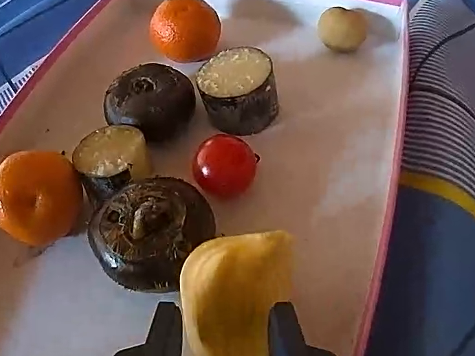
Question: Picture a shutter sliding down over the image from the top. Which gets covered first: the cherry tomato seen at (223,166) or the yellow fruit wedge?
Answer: the cherry tomato

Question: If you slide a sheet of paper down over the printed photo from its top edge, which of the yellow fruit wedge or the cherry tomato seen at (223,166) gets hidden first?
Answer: the cherry tomato

